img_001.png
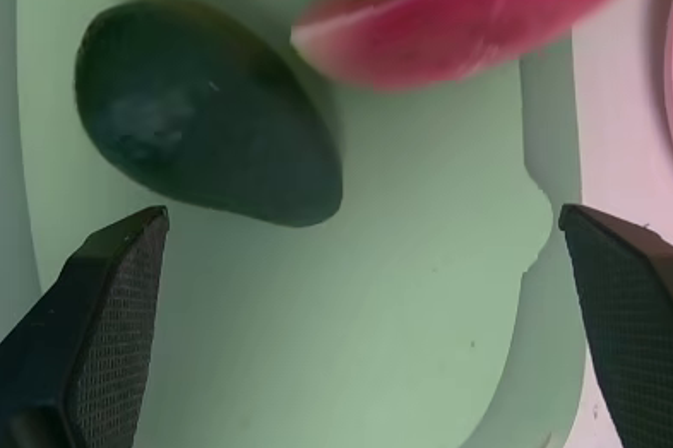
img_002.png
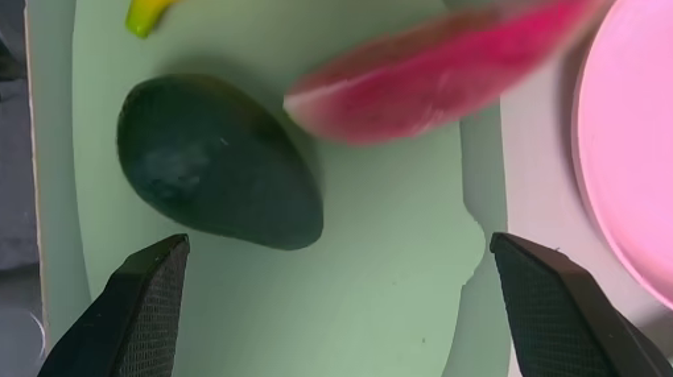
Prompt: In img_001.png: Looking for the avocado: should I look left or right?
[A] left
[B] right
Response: [A] left

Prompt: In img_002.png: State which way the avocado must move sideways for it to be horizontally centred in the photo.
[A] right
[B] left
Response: [A] right

